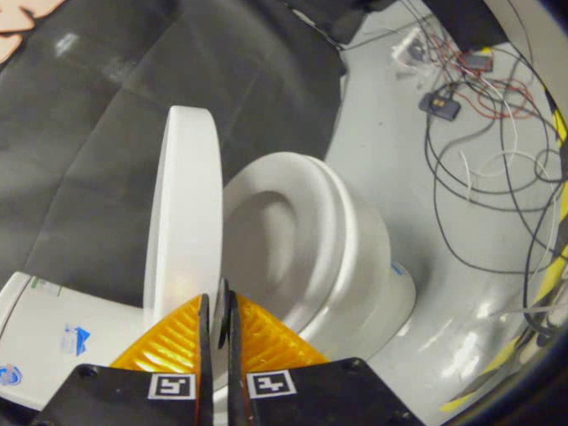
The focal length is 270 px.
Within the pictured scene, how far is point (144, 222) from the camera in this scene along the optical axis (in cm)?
62.2

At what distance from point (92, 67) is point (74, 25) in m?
0.176

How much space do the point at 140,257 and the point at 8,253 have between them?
0.373 metres

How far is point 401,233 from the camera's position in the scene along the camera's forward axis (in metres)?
0.525

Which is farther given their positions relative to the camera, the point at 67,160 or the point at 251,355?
the point at 67,160

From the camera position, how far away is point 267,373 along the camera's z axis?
7.4cm

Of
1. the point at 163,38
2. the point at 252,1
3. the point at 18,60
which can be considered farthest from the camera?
the point at 252,1

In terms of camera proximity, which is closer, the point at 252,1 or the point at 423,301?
the point at 423,301

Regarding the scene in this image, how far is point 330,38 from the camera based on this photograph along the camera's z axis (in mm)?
913

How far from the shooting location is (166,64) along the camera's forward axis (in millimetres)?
574

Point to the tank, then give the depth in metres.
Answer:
[43,336], 0.229 metres

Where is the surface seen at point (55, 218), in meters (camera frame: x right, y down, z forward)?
(-0.540, 0.029, 0.491)

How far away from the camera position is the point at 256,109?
0.736 meters

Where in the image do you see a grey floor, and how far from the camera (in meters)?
[395,156], 0.609 meters

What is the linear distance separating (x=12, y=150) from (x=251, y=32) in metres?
0.804

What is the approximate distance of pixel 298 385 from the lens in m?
0.070

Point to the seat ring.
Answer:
(299, 232)

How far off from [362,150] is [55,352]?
31.85 inches

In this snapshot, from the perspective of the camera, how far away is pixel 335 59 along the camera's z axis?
875 millimetres

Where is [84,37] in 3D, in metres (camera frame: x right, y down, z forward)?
(-0.480, -0.524, 0.416)
